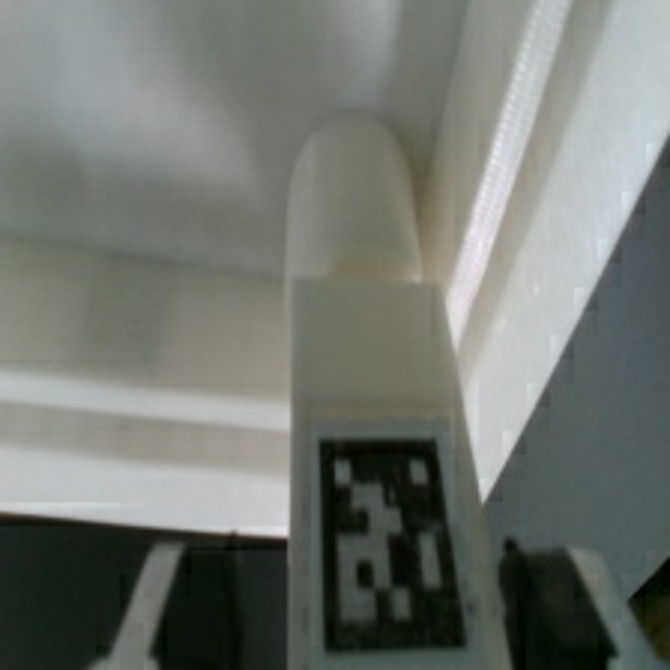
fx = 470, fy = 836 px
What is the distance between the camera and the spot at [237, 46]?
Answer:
The z-distance from the camera to the spot at [237, 46] is 0.106 m.
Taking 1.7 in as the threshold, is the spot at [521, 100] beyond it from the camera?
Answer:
Yep
